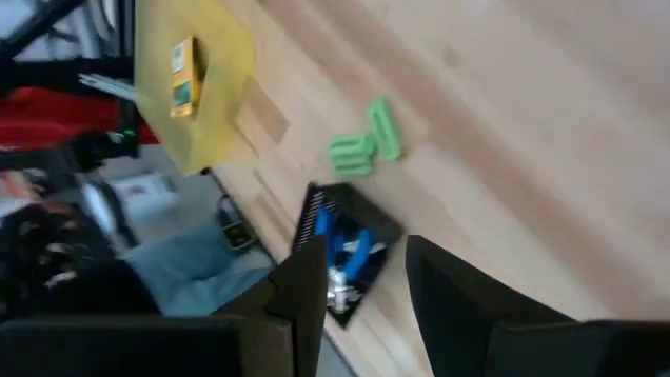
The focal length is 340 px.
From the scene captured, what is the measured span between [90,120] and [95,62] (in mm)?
604

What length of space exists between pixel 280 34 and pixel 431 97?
0.204 m

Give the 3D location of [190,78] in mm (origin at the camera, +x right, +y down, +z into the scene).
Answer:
(-219, -166, 514)

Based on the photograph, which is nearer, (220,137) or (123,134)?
(220,137)

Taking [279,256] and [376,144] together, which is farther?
[279,256]

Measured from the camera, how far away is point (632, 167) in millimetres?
218

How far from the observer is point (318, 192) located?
368 millimetres

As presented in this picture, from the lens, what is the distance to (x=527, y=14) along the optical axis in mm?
230

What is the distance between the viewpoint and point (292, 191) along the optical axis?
1.570ft

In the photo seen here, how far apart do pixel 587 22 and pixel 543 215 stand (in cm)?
13.6

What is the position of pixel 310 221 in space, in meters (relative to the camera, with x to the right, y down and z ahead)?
(-0.029, 0.039, 0.396)

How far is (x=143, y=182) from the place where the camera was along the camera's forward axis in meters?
3.003

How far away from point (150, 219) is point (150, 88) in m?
2.681

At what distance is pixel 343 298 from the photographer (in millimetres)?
401

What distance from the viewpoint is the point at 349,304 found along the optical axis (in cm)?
39.6

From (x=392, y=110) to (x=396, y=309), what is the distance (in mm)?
238

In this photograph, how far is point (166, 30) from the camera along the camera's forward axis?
54.0 centimetres

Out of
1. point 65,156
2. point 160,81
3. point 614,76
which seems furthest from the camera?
point 65,156

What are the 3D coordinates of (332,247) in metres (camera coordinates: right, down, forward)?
(-0.003, 0.066, 0.376)

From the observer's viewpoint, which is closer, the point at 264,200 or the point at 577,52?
the point at 577,52

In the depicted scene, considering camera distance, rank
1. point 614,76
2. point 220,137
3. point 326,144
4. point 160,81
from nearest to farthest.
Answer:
point 614,76 < point 326,144 < point 220,137 < point 160,81

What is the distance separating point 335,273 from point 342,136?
155mm

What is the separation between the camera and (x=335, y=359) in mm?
549
